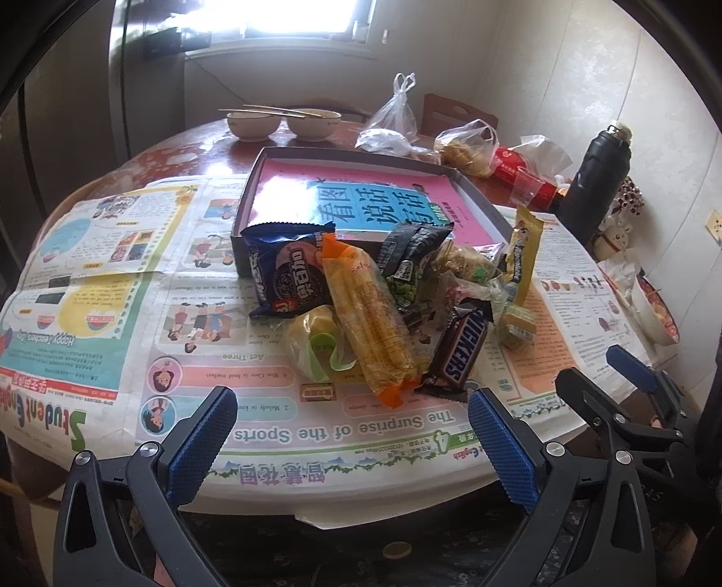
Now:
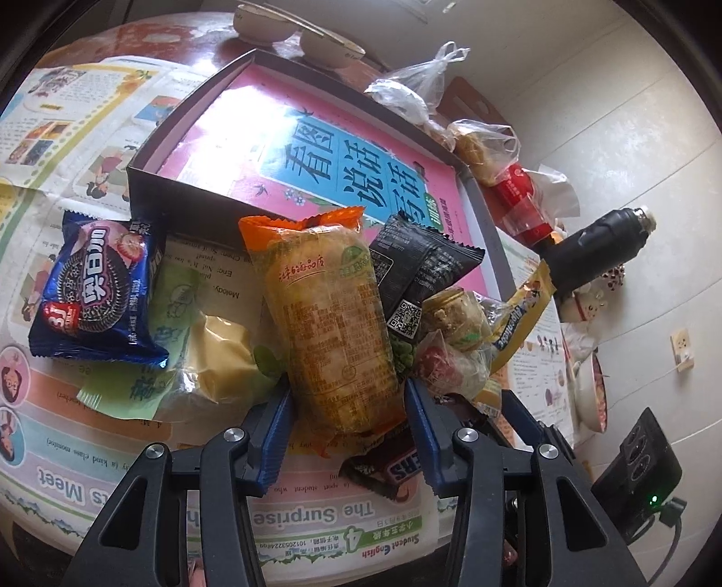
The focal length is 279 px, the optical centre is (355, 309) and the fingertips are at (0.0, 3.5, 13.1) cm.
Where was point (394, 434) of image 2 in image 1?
[439, 343]
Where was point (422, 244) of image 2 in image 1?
[411, 229]
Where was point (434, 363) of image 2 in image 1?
[456, 295]
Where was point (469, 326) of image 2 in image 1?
[472, 264]
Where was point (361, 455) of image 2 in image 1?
[426, 372]
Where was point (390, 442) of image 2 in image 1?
[438, 352]
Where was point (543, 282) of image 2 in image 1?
[527, 220]
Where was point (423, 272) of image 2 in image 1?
[411, 242]
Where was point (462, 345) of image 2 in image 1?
[477, 281]
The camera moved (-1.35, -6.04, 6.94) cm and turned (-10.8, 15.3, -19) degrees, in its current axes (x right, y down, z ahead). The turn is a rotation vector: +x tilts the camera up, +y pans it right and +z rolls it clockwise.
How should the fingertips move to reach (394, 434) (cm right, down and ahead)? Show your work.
Match in image 1: (439, 343)
Lens distortion: small
Without the rotation = (439, 343) rotated by (10.8, -15.3, 19) degrees = (356, 303)
Disparity in y = 303 − 434 = -131 px
Pixels from centre = 303 − 309 = -6 px
Depth = (focal length × move down − pixels from centre × move ahead) / disparity = (279 × (-6.04) − (-6) × 6.94) / (-131) = (-1685.16 − (-41.64)) / (-131) = -1643.52 / (-131) = 12.5 cm
Right of the camera ≈ 1.9 cm
Down from the camera ≈ 6.1 cm
From the fingertips = (right, down, depth) − fingertips = (1.9, 6.1, 12.5) − (0.0, 3.5, 13.1) = (1.9, 2.6, -0.6) cm
Between the fingers? no
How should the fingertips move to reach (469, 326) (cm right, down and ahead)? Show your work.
Match in image 1: (472, 264)
Lens distortion: small
Without the rotation = (472, 264) rotated by (10.8, -15.3, 19) degrees = (411, 242)
Disparity in y = 242 − 326 = -84 px
Pixels from centre = 242 − 309 = -67 px
Depth = (focal length × move down − pixels from centre × move ahead) / disparity = (279 × (-6.04) − (-67) × 6.94) / (-84) = (-1685.16 − (-464.98)) / (-84) = -1220.18 / (-84) = 14.5 cm
Right of the camera ≈ 6.3 cm
Down from the camera ≈ 0.9 cm
From the fingertips = (right, down, depth) − fingertips = (6.3, 0.9, 14.5) − (0.0, 3.5, 13.1) = (6.3, -2.6, 1.4) cm
Between the fingers? no
